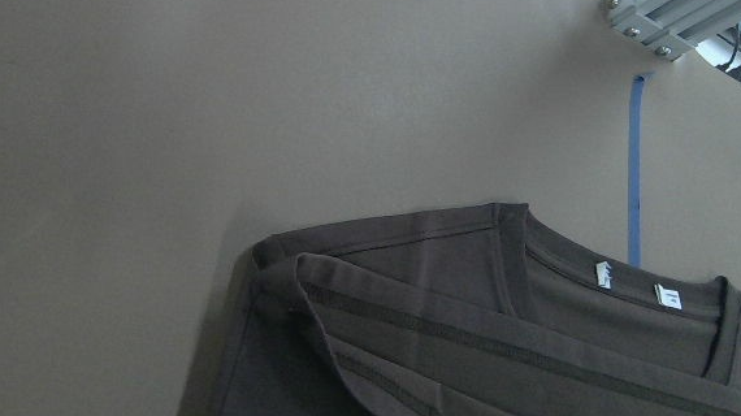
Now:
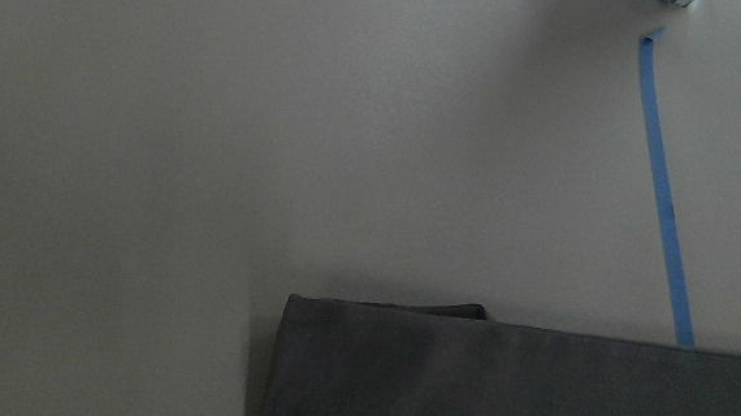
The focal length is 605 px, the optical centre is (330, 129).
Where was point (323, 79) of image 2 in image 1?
[407, 47]
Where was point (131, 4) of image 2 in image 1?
out of view
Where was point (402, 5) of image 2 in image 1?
[469, 9]
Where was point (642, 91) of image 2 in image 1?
[630, 115]
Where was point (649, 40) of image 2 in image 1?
[641, 79]
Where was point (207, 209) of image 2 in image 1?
[319, 115]
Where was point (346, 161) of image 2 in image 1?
[416, 108]
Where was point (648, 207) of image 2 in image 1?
[621, 196]
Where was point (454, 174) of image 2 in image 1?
[489, 137]
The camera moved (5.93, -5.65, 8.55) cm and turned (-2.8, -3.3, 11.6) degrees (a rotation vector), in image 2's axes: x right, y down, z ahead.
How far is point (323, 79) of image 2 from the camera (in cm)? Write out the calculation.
In image 1: (407, 47)
Lens distortion: small
With the camera's turn undone = (407, 47) rotated by (2.8, 3.3, -11.6) degrees = (422, -2)
Shift in x = 422 - 323 = 99 px
Pixels from centre = 422 - 330 = 92 px
Depth = (focal length * move right - pixels from centre * move ahead) / shift = (605 * 5.93 - 92 * 8.55) / 99 = (3587.65 - 786.6) / 99 = 2801.05 / 99 = 28.3 cm
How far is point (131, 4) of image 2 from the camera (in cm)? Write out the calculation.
In image 1: out of view, so can't triangulate
Depth ≈ 26.8 cm
